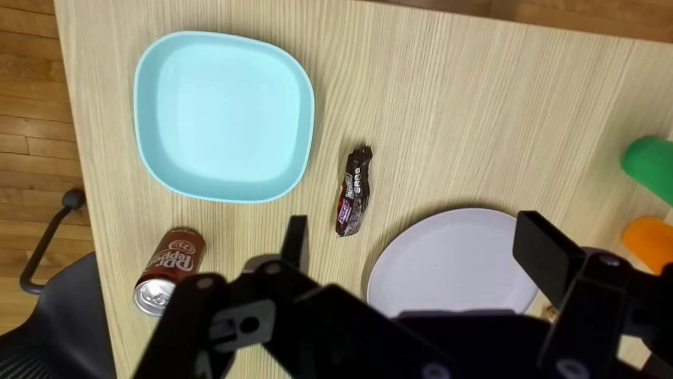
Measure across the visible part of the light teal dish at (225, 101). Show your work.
Real span ≈ 18.7 cm
Edges: (134, 109), (313, 126)
Span in the image = √((313 − 134)² + (126 − 109)²) = 180 px
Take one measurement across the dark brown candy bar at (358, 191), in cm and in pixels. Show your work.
Real span ≈ 3.6 cm
Edges: (341, 188), (370, 194)
Span in the image = √((370 − 341)² + (194 − 188)²) = 30 px
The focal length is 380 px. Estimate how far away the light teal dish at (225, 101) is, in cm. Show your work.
Depth = focal length × real span / span in the image = 380 × 18.7 / 180 = 39.5 cm
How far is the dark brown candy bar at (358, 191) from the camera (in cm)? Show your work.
Depth = focal length × real span / span in the image = 380 × 3.6 / 30 = 45.6 cm
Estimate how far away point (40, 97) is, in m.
1.110
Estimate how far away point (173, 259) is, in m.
0.434
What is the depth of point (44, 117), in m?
1.135
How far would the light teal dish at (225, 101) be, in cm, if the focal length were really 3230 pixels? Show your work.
Depth = focal length × real span / span in the image = 3230 × 18.7 / 180 = 335.6 cm
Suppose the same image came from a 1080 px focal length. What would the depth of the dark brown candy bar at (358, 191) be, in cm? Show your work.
Depth = focal length × real span / span in the image = 1080 × 3.6 / 30 = 129.6 cm
